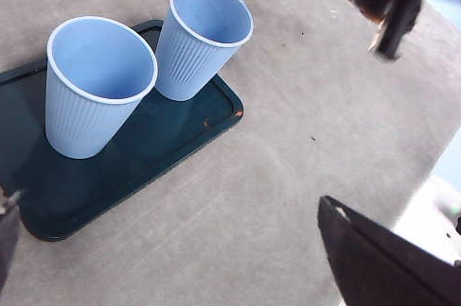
> Is 0.2 m more than the distance from the fingertips to the tray @ (69, 192)? Return a boolean.
false
